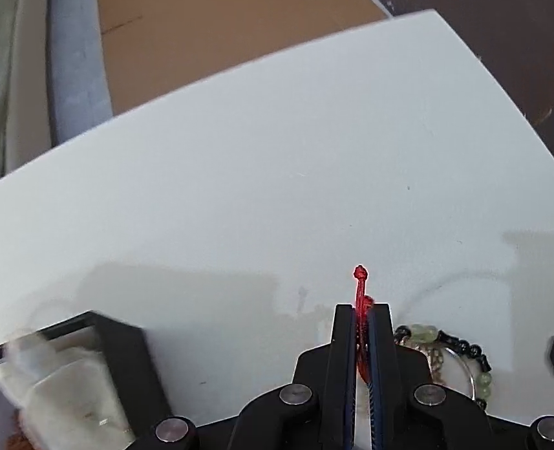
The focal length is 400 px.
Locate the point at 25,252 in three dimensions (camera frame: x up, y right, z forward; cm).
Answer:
(-1.8, -16.5, 22.0)

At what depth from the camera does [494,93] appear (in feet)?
0.778

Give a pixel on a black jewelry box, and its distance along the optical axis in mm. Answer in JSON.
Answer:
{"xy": [132, 369], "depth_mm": 162}

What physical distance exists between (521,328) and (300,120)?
18.0 centimetres

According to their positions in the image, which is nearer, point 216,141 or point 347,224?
point 347,224

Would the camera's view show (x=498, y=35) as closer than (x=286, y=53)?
No

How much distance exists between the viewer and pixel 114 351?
152 millimetres

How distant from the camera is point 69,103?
84.2 centimetres

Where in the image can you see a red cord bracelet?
(361, 276)

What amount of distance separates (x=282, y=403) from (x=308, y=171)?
163 millimetres

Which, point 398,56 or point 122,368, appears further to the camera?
point 398,56

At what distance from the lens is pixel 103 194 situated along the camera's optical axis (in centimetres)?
23.1

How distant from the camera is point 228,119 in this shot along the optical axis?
9.58 inches

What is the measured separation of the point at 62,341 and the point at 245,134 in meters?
0.156

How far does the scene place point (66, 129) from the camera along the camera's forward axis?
816mm

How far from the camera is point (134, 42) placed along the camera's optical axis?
2.930ft

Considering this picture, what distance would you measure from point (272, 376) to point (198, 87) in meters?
0.185

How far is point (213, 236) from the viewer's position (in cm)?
21.8

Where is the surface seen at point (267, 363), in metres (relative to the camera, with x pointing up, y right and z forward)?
(-0.070, -0.006, 0.193)
